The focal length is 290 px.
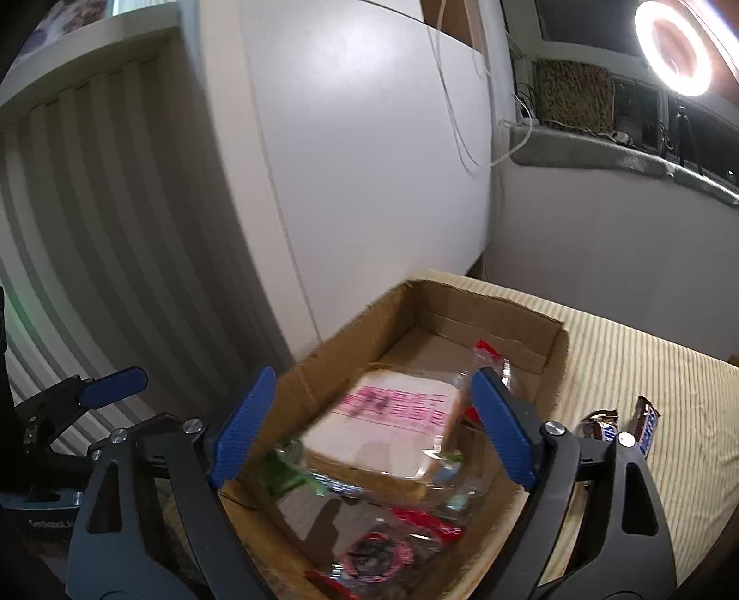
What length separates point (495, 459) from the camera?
16.7cm

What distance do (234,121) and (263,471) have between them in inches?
10.26

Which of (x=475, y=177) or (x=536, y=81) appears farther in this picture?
(x=536, y=81)

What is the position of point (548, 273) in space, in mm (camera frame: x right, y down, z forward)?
(482, -51, 665)

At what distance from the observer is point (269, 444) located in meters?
0.192

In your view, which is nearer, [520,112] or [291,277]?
[291,277]

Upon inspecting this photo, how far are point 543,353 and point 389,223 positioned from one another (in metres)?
0.233

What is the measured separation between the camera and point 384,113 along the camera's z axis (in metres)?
0.282

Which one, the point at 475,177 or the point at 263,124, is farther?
the point at 475,177

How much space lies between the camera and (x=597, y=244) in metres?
0.531

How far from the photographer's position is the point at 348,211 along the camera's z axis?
28.4cm

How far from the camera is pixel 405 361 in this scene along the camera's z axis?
0.265 m

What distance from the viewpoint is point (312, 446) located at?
5.88 inches

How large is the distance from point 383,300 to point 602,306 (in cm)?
70.4

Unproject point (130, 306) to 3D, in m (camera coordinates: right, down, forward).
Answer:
(-0.266, 0.016, 0.232)

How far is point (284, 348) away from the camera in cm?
27.0

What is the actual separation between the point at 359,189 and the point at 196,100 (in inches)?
7.36

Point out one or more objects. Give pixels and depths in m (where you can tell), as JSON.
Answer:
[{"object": "open cardboard box", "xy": [485, 319], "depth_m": 0.246}, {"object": "white cabinet wall", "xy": [360, 185], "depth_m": 0.289}, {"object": "striped tablecloth", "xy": [638, 369]}, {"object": "wrapped sandwich", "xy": [393, 429], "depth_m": 0.156}]
